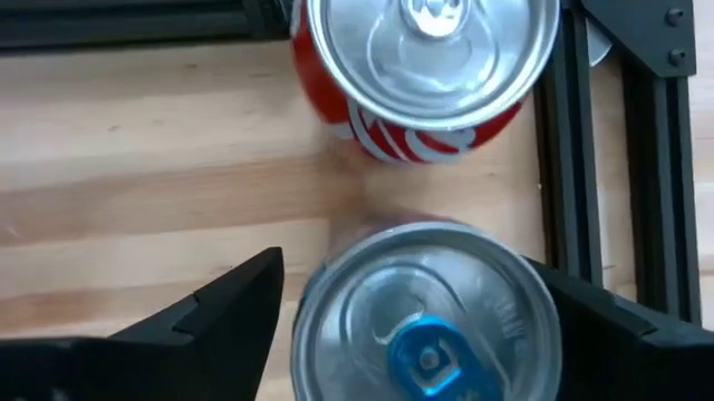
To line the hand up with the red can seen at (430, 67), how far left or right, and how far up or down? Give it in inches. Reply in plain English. 0.1in to the right and 2.2in up to line up with the red can seen at (430, 67).
